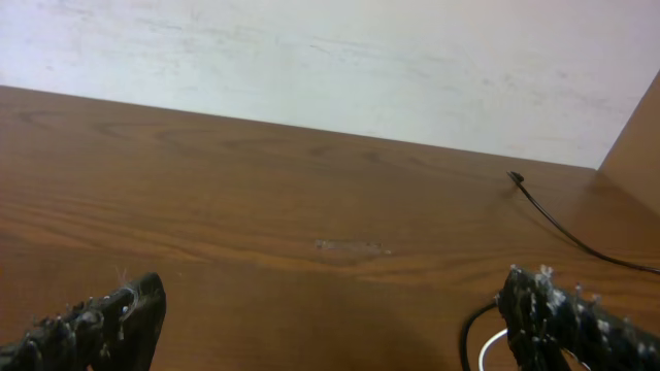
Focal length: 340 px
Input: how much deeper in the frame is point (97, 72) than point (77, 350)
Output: 0.499 metres
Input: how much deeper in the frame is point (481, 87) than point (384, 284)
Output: 0.254 metres
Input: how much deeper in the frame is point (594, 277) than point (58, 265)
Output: 0.085 metres
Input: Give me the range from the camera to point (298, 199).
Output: 0.423 metres
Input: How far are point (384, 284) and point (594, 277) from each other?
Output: 0.252 metres
